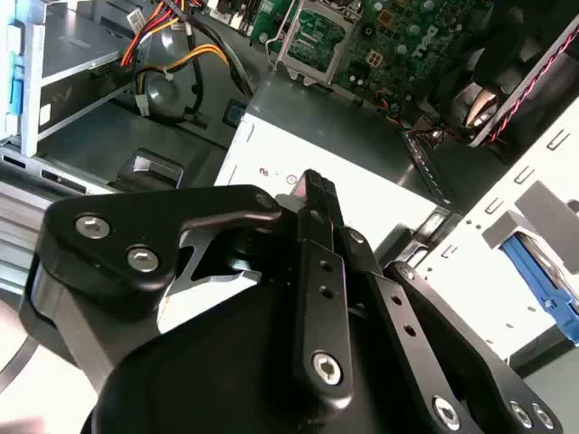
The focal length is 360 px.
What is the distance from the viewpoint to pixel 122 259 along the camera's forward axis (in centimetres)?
7.0

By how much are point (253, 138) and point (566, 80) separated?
0.520 ft

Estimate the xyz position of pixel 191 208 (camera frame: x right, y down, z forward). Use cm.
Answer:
(-2.6, -0.2, 9.5)

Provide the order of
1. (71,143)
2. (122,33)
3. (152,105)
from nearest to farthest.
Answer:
(71,143)
(122,33)
(152,105)

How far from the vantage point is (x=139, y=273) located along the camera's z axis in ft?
0.226

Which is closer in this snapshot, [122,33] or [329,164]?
[329,164]

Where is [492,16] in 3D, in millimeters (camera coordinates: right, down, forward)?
(133, -130, 231)

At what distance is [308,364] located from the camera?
61mm

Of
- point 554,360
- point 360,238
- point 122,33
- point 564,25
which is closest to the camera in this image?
point 360,238

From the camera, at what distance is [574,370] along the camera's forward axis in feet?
5.400

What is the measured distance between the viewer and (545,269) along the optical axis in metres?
0.321

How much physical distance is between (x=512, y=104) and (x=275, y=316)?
16.8cm

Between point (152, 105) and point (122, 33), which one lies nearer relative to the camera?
point (122, 33)

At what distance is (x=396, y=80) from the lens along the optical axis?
307 millimetres

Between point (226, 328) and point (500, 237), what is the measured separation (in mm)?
379

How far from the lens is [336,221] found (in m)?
0.133

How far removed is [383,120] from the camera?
32.8cm

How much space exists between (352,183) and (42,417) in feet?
1.376

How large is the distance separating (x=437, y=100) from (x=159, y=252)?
246 millimetres

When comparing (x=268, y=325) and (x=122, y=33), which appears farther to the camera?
(x=122, y=33)

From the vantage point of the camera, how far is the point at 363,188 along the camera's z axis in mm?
215

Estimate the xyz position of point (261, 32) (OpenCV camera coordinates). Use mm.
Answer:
(-22, -153, 297)

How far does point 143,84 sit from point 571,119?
1.044 feet
